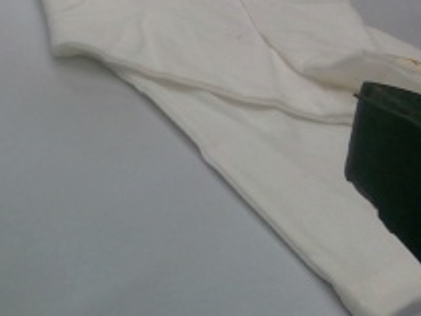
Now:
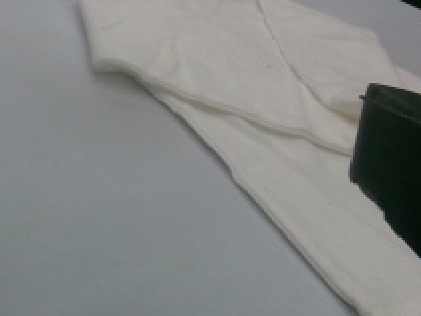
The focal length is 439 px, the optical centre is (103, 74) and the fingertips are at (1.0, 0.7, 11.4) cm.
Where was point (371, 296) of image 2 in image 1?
[346, 269]
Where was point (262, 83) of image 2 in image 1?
[232, 54]
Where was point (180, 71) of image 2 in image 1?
[145, 49]
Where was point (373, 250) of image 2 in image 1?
[347, 219]
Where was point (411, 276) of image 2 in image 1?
[386, 244]
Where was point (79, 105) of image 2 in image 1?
[40, 93]
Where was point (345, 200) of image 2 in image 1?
[319, 169]
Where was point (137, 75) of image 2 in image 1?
[100, 56]
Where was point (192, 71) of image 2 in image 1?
[158, 48]
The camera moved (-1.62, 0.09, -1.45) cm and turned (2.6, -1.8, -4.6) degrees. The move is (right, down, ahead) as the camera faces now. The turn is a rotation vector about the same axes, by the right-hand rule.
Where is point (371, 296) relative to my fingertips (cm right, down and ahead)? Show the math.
Match in image 1: (346, 269)
Lens distortion: small
Without the rotation = (346, 269) rotated by (-2.6, 1.8, 4.6) degrees = (352, 318)
Parallax in y = 318 - 296 = 22 px
Pixels from centre = 318 - 74 = 244 px
Depth = (focal length · move down - pixels from centre · move ahead) / parallax = (439 · 0.09 - 244 · (-1.45)) / 22 = (39.51 - (-353.8)) / 22 = 393.31 / 22 = 17.9 cm
Right of the camera ≈ 11.0 cm
Down from the camera ≈ 9.2 cm
Offset = (right, down, depth) - fingertips = (11.0, 9.2, 17.9) - (1.0, 0.7, 11.4) = (10.0, 8.5, 6.5) cm
Between the fingers? no
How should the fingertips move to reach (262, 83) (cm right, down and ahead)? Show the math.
Match in image 1: (232, 54)
Lens distortion: small
Without the rotation = (232, 54) rotated by (-2.6, 1.8, 4.6) degrees = (247, 85)
Parallax in x = 247 - 262 = -15 px
Pixels from centre = 247 - 103 = 144 px
Depth = (focal length · move right - pixels from centre · move ahead) / parallax = (439 · (-1.62) - 144 · (-1.45)) / (-15) = (-711.18 - (-208.8)) / (-15) = -502.38 / (-15) = 33.5 cm
Right of the camera = (x - centre x) · depth / focal length = (262 - 103) · 33.5 / 439 = 12.1 cm
Down from the camera = (y - centre y) · depth / focal length = (83 - 74) · 33.5 / 439 = 0.7 cm
Offset = (right, down, depth) - fingertips = (12.1, 0.7, 33.5) - (1.0, 0.7, 11.4) = (11.1, 0.0, 22.1) cm
Between the fingers? no
